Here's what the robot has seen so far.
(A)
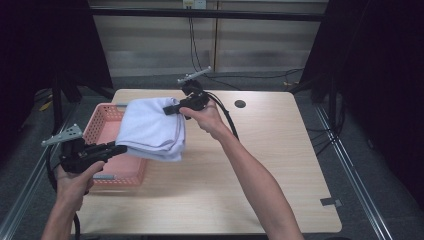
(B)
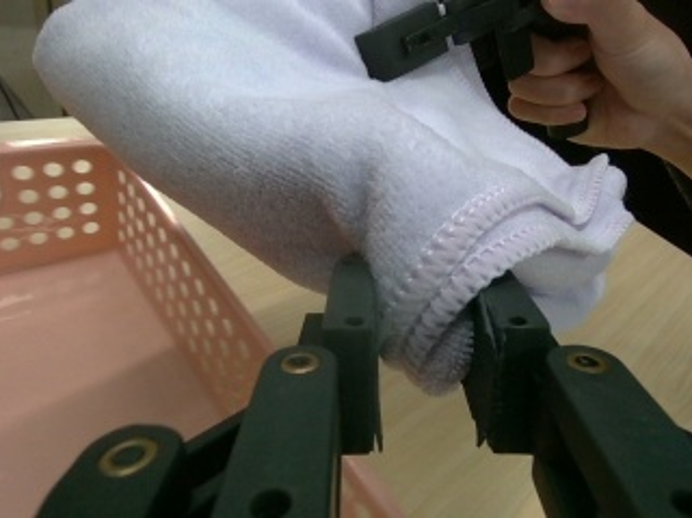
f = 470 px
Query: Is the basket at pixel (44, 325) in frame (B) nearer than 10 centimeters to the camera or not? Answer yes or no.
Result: No.
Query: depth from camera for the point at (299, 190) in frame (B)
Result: Approx. 10.5 centimeters.
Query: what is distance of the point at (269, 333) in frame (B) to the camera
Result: Approx. 32.4 centimeters.
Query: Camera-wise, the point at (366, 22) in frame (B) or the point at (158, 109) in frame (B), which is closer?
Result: The point at (158, 109) in frame (B).
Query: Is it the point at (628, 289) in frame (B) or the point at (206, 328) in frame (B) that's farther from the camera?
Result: The point at (628, 289) in frame (B).
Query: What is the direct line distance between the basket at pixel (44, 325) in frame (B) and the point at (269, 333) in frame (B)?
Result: Approx. 13.2 centimeters.
